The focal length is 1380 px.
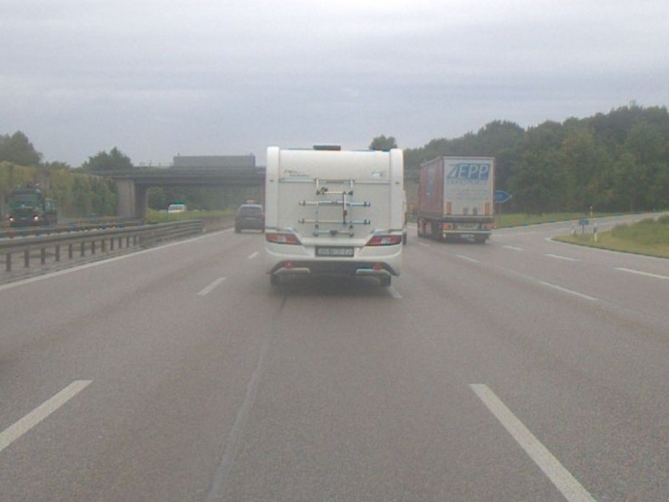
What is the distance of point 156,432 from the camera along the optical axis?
9.33m

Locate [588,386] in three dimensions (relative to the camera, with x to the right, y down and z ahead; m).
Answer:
(2.23, 1.13, 12.08)

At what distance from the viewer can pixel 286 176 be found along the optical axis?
23.0 meters

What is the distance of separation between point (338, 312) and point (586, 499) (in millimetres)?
12886

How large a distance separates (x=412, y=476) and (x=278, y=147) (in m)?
15.6

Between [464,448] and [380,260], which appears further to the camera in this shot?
[380,260]

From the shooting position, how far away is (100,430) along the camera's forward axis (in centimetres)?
939

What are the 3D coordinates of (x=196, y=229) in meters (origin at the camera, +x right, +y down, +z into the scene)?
(-7.51, -1.13, 75.12)

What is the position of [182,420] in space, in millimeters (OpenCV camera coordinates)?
(-1081, 1154, 9880)

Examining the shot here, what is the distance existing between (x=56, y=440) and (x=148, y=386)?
2831 mm

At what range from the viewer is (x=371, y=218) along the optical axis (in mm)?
23126

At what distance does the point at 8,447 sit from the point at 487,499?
318cm

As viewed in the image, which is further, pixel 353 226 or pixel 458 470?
pixel 353 226

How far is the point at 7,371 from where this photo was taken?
41.9ft

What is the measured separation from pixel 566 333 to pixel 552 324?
1.45 metres

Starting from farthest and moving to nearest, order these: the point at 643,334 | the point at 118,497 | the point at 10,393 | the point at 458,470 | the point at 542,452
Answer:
the point at 643,334 → the point at 10,393 → the point at 542,452 → the point at 458,470 → the point at 118,497

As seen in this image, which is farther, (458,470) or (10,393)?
(10,393)

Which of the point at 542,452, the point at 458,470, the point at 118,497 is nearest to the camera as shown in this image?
the point at 118,497

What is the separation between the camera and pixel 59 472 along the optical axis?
26.0 feet

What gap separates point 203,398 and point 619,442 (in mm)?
3504

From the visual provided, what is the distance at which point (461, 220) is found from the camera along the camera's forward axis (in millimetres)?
64961

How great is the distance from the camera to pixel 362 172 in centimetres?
2309

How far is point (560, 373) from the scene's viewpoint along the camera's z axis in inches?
513
